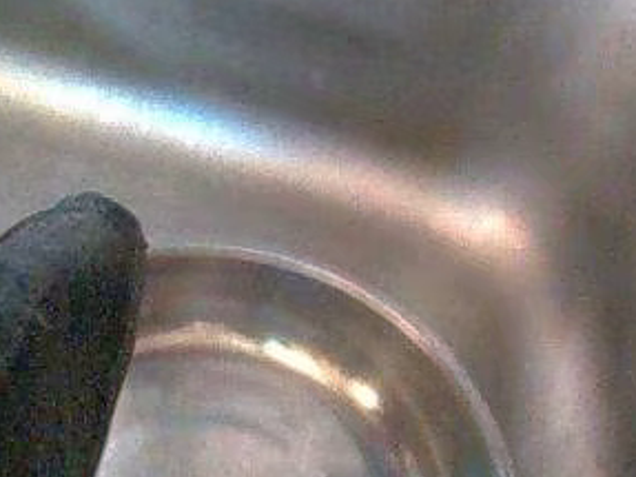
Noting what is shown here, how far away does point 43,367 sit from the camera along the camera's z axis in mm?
72

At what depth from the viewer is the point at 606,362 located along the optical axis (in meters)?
0.30

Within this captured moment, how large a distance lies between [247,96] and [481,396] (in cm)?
14.0

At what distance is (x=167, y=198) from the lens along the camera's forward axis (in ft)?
1.09

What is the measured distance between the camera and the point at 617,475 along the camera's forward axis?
277mm

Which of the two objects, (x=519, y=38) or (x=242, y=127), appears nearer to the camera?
(x=519, y=38)

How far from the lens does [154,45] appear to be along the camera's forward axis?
0.33 metres

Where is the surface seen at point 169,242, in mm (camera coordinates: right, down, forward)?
(-53, 1, 320)

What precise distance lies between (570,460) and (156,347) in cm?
13.9

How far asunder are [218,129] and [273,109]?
0.075 ft

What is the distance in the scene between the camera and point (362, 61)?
0.32 metres

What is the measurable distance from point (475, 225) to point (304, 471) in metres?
0.12

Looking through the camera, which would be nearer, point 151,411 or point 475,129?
point 151,411

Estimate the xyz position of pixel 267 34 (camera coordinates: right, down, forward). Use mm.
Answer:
(-18, -74, 318)

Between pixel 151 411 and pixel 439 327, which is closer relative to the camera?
pixel 151 411

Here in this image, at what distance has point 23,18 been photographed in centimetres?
32.4

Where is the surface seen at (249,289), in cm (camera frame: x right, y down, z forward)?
(-2.4, 1.7, 31.6)

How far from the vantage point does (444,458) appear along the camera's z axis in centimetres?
29.4

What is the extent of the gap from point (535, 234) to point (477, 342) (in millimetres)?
47

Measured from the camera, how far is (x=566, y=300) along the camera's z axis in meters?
0.32

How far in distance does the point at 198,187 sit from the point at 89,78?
5.8cm
